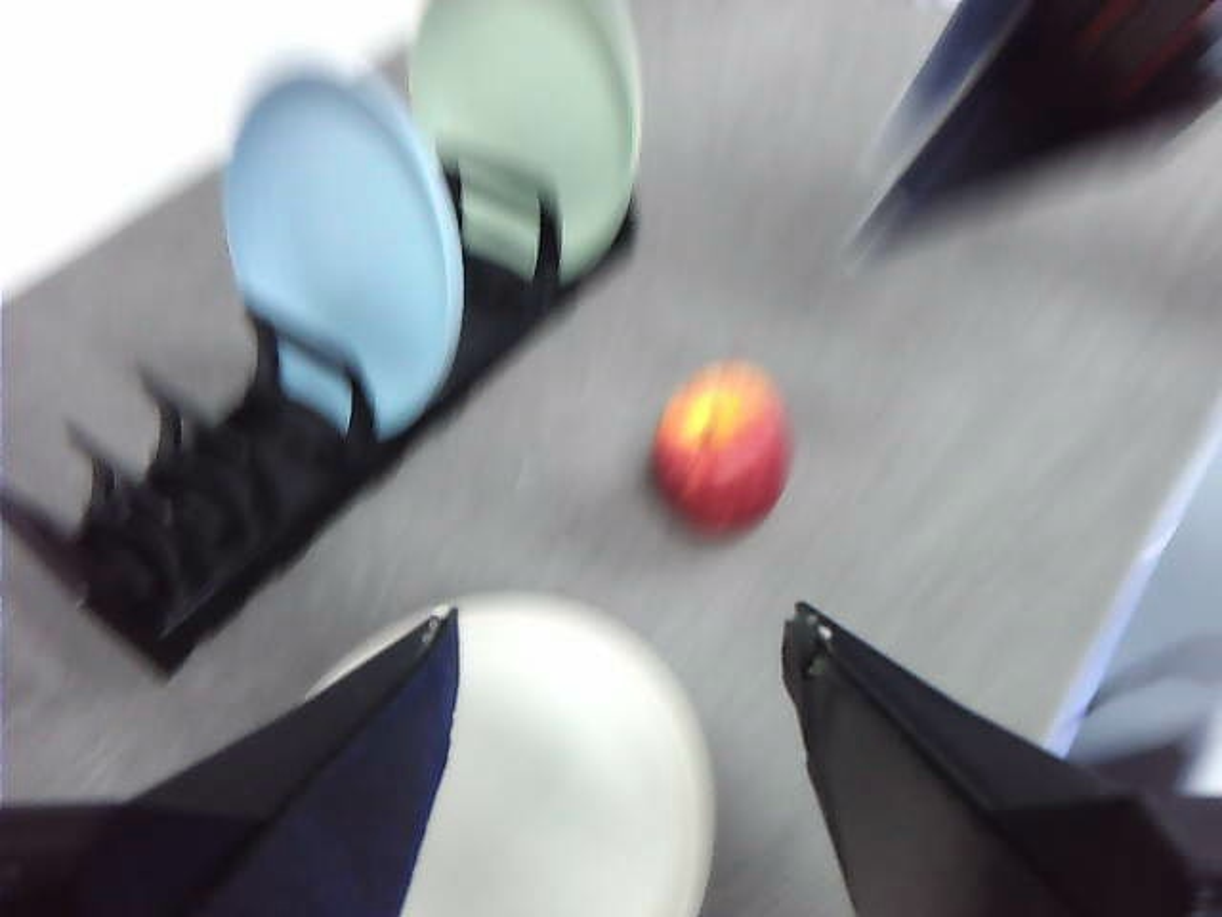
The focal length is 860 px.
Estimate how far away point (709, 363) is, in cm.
54.9
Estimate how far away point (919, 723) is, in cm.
9.3
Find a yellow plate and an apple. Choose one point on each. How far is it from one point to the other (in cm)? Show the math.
Yellow plate: pixel (573, 765), depth ~ 40.0 cm
Apple: pixel (722, 446), depth ~ 42.4 cm
Gap across the image ~ 16.4 cm
Depth gap = 42.4 - 40.0 = 2.4 cm
Straight-line distance = sqrt(gap across the image**2 + depth gap**2) = sqrt(16.4**2 + 2.4**2) = 16.6 cm
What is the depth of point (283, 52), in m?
0.803
